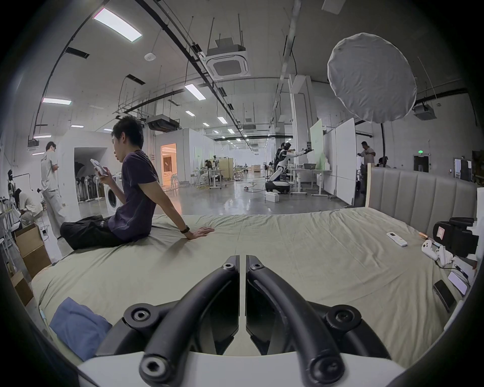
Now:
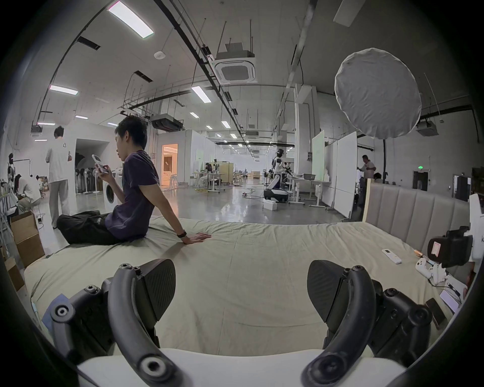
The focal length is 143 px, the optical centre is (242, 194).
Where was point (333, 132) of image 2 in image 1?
[330, 120]
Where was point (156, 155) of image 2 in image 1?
[155, 156]
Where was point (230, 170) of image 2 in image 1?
[230, 166]
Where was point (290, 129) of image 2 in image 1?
[287, 120]
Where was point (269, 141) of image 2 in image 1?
[267, 134]
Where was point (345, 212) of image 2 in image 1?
[347, 200]
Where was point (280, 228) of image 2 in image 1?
[283, 218]
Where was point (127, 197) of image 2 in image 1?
[128, 197]
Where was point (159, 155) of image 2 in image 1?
[158, 156]
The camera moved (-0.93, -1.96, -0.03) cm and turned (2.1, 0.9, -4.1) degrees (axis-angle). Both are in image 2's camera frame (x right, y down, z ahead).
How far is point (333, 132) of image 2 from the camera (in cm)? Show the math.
Same point in image 1: (330, 120)
Lens distortion: too large to triangulate
Depth ≈ 588.6 cm
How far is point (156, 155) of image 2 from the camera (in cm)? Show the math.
Same point in image 1: (155, 156)
Lens distortion: too large to triangulate
Depth ≈ 684.0 cm
